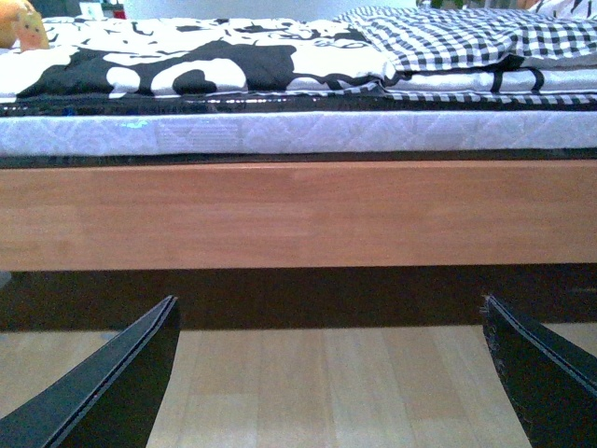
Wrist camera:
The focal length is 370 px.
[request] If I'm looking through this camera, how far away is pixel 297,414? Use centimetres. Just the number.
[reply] 63.5
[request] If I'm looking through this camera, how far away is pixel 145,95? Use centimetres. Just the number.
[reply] 48.9
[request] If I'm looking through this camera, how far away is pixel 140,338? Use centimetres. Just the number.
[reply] 7.9
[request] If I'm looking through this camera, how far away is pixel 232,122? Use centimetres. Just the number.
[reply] 47.7
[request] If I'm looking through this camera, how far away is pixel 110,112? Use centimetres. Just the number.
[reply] 47.4
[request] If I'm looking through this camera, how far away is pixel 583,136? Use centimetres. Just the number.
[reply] 50.8
